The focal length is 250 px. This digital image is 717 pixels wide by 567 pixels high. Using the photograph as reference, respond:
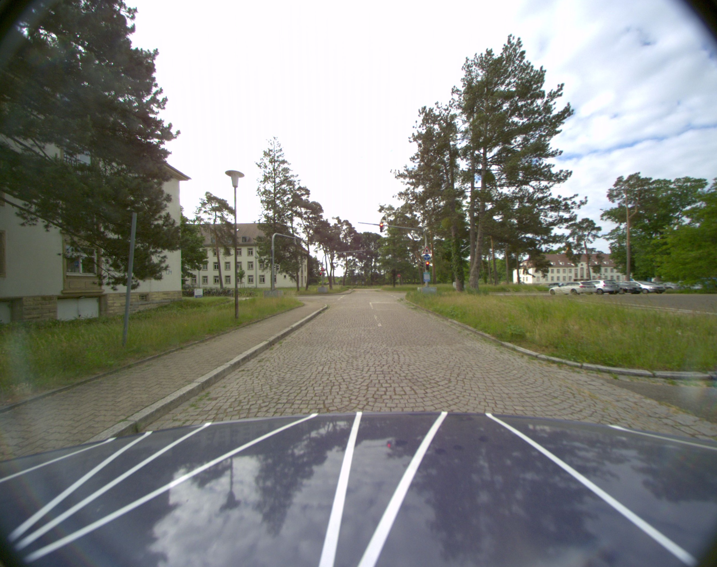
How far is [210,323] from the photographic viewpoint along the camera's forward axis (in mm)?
8023

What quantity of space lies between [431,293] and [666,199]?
76.8 m

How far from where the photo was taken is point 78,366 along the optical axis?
4.21m

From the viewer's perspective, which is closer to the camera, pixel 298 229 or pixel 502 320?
pixel 502 320

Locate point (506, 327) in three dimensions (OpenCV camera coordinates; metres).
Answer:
(4.31, 1.21, 7.41)

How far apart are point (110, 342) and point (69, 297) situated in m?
15.7

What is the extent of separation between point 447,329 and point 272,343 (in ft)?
19.7

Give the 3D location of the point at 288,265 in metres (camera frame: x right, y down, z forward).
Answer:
(-10.28, -3.03, 36.05)

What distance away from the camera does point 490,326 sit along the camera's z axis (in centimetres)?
800

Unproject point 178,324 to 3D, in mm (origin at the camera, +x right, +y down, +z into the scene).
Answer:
(-5845, 1235, 8098)

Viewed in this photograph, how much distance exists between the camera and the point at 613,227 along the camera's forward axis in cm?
7223

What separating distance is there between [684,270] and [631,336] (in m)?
28.7

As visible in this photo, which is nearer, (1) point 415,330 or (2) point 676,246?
(1) point 415,330

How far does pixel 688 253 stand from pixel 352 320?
30530 millimetres

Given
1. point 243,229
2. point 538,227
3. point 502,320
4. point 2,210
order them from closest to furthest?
1. point 502,320
2. point 2,210
3. point 538,227
4. point 243,229

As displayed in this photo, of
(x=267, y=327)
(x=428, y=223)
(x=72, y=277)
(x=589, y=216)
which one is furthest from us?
(x=589, y=216)

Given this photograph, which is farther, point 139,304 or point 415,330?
point 139,304

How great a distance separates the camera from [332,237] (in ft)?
143

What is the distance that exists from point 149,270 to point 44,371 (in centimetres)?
956

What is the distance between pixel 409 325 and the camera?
9.80 metres

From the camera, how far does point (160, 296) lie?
21.5 metres

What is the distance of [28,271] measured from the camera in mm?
13104

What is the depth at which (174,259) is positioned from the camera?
23244mm
